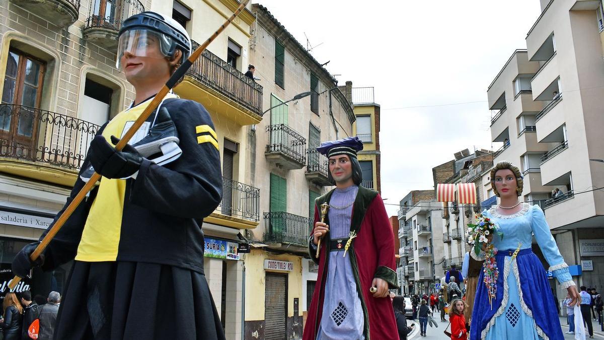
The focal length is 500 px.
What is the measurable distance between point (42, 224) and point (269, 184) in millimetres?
10362

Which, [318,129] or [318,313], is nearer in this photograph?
[318,313]

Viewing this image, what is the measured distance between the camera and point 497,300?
450cm

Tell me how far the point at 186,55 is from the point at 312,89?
76.6ft

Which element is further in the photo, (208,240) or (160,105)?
(208,240)

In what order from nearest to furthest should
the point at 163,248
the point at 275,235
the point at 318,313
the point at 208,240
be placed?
1. the point at 163,248
2. the point at 318,313
3. the point at 208,240
4. the point at 275,235

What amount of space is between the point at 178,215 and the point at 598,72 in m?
29.6

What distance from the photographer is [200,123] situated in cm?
233

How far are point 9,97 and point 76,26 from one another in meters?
2.46

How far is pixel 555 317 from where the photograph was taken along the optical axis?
423 cm

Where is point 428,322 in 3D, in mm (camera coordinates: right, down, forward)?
(7606, 9133, 30031)

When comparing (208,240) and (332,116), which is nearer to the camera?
(208,240)

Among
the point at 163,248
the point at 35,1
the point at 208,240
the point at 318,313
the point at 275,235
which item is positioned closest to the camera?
the point at 163,248

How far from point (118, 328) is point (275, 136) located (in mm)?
19058

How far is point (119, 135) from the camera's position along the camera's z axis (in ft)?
7.93

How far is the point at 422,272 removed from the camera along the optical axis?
7638 cm

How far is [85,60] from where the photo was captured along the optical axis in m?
12.3

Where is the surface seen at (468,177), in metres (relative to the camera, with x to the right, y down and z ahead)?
(17.30, 0.78, 51.81)

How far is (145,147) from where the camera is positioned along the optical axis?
219cm

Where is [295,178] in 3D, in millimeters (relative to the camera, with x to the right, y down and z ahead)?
(-311, 369, 22906)

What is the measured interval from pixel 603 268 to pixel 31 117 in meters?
29.2

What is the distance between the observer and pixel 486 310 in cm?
455

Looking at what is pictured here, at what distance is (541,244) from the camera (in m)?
4.66
